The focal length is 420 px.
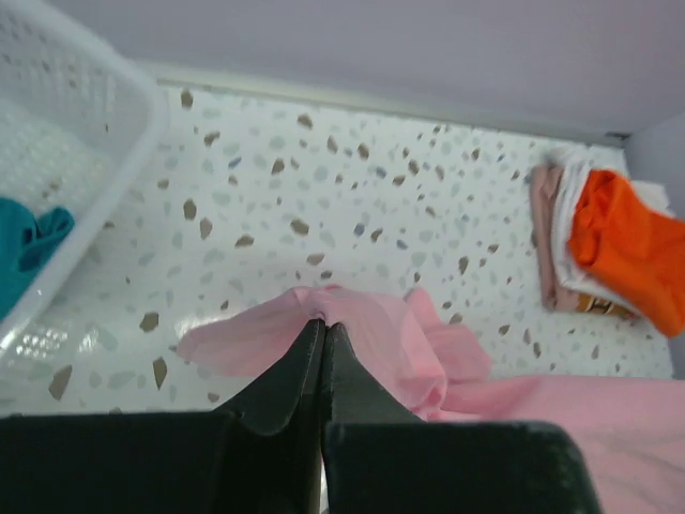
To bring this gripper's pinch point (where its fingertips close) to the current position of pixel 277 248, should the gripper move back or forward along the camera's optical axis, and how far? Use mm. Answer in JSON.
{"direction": "forward", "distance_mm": 286}

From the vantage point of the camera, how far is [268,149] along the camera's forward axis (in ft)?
1.486

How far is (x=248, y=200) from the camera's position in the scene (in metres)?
0.432

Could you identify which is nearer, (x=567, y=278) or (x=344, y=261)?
(x=344, y=261)

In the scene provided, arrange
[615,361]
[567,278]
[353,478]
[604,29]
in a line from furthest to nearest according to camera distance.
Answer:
[615,361]
[567,278]
[604,29]
[353,478]

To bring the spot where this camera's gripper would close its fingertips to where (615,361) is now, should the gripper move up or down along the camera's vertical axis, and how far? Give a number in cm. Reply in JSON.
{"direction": "down", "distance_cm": 12.5}

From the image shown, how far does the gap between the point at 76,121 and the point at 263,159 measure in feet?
0.561

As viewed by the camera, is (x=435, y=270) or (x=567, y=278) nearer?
(x=435, y=270)

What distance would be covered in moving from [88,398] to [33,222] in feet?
0.491

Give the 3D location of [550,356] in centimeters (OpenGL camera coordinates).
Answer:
(27.2, -12.9, -56.0)

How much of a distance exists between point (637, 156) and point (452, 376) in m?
0.602

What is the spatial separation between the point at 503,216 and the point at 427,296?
18.0 cm

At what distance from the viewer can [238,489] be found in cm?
4.0

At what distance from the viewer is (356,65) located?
0.476 m

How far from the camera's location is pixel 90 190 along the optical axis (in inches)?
14.62

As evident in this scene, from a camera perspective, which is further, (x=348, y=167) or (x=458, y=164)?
(x=458, y=164)

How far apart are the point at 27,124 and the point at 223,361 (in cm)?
26.9

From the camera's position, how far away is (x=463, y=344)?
491 mm

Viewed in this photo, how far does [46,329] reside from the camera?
339 mm

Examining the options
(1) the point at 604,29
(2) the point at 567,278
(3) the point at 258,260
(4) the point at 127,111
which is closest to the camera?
(4) the point at 127,111

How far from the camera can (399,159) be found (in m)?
0.523

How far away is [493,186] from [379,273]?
22.9cm

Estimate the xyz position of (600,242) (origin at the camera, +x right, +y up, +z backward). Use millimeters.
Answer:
(321, 23, -529)

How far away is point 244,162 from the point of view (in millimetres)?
438

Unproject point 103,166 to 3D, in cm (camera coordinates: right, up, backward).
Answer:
(-22.6, 8.6, -37.9)

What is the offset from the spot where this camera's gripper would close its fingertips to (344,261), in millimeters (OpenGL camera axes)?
(2, 23, -314)

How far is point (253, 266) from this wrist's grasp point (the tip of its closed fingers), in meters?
0.286
